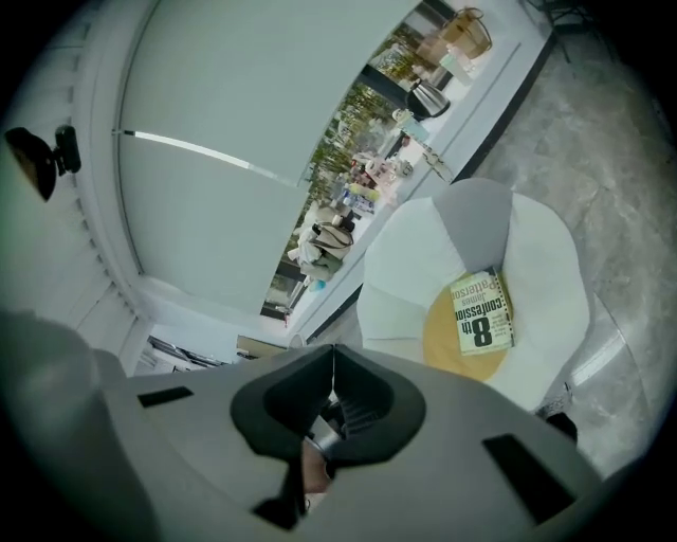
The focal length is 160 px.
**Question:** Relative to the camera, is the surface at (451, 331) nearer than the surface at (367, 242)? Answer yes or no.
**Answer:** Yes

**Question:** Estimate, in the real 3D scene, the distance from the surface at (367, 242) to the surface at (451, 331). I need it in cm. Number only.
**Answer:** 67.2

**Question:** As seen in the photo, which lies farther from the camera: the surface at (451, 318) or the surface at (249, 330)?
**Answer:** surface at (249, 330)

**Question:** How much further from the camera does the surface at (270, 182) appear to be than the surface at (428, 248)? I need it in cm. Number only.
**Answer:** 28.9

